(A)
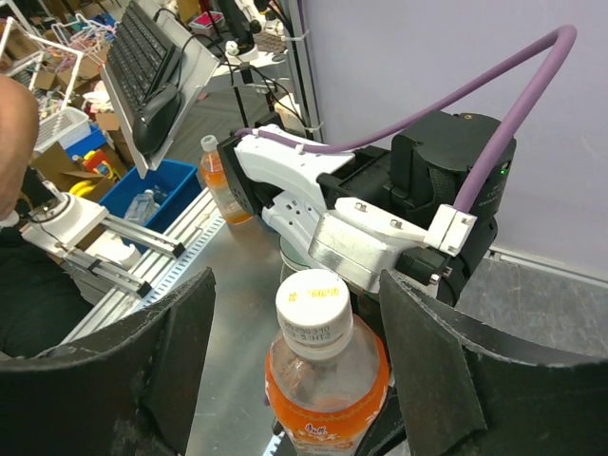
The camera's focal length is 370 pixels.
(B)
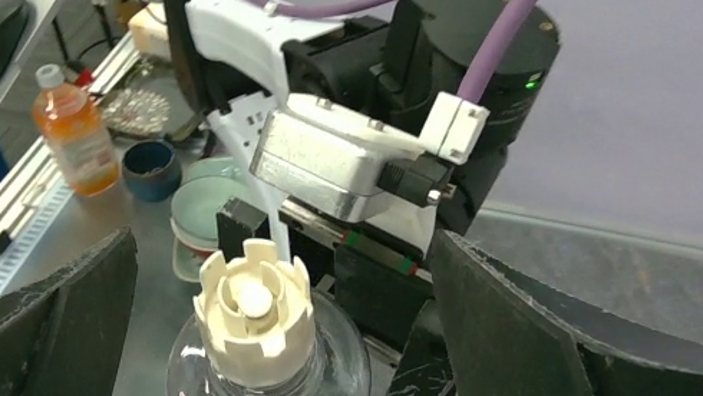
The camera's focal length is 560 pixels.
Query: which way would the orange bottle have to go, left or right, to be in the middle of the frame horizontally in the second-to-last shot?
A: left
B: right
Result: B
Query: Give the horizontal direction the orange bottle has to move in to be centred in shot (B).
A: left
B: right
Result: B
